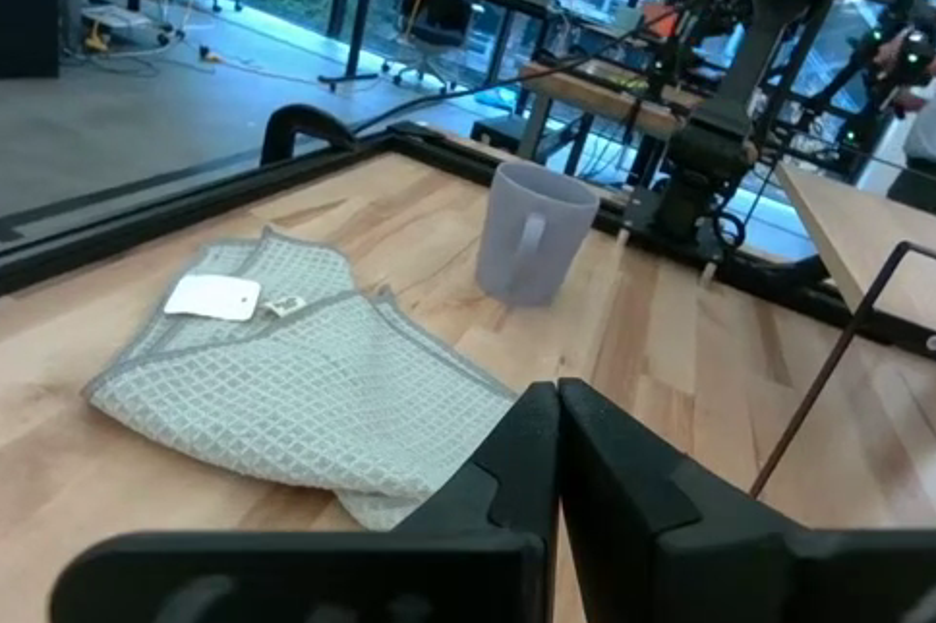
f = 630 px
If the cloth seen at (320, 399) had to be moved to sit on the centre marker, should it go left or right?
=> Right.
Which way should I slide the crop box to centre the cloth seen at (320, 399), right or left?
=> Left.
